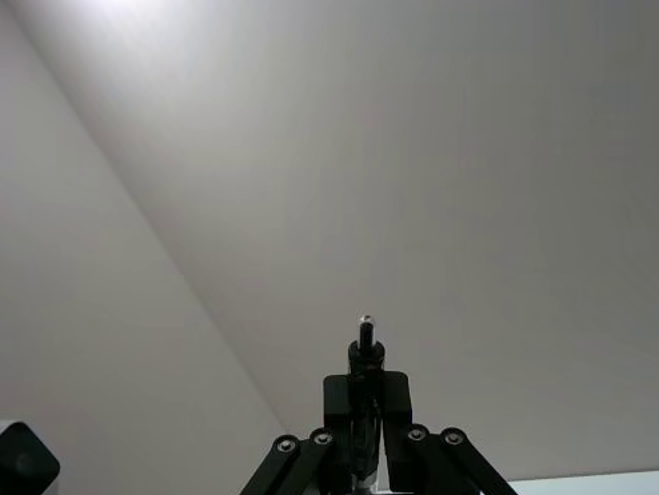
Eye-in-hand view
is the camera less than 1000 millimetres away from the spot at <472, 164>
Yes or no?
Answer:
yes
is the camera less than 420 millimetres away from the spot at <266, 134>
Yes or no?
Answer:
no
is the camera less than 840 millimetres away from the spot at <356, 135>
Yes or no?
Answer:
yes
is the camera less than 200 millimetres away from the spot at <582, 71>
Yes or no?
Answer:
no
